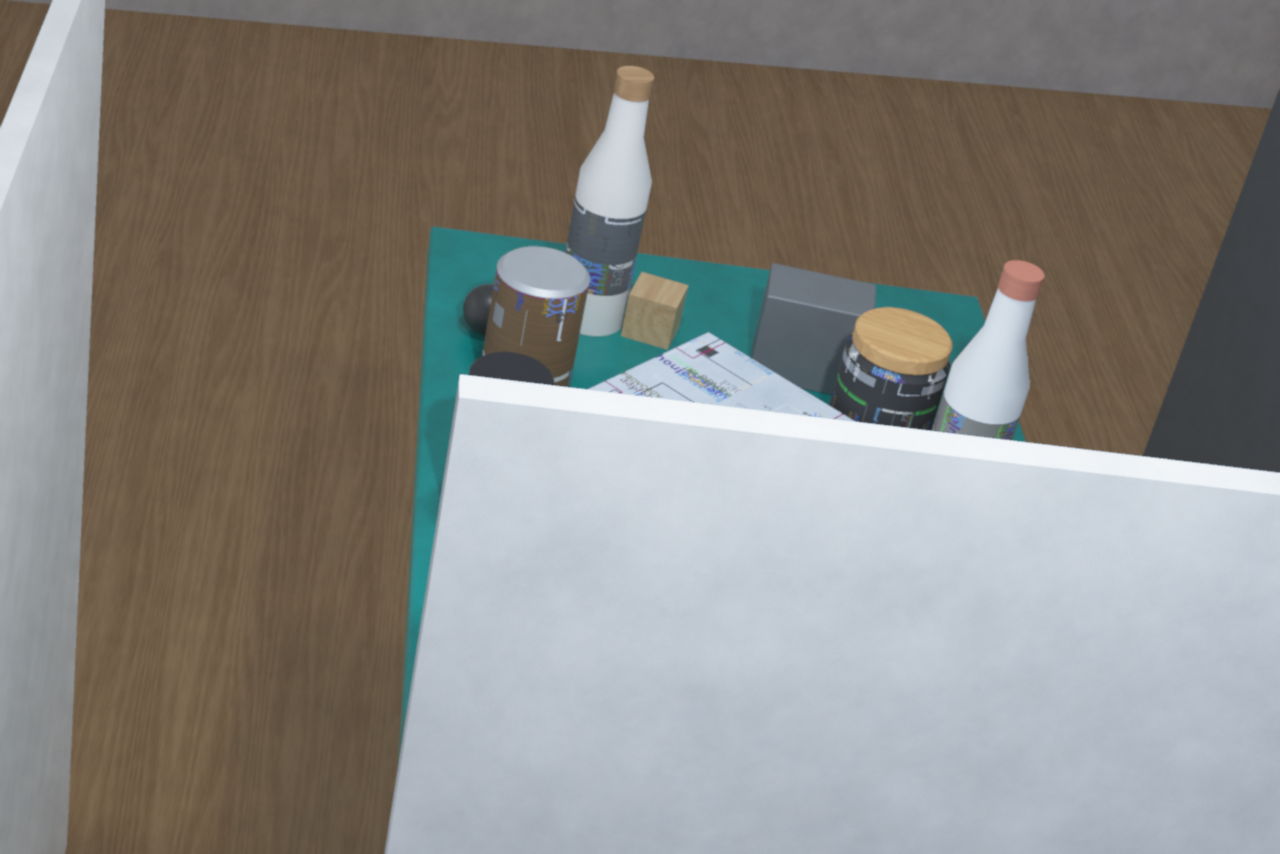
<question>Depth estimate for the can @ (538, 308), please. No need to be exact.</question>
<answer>1.7 m</answer>
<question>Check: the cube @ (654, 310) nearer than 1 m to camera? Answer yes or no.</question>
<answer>No</answer>
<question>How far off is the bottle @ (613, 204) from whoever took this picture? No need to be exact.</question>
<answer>1.8 m</answer>
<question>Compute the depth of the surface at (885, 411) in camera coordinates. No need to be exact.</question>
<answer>1.7 m</answer>
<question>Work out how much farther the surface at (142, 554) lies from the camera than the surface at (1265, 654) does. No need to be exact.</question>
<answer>1.6 m</answer>
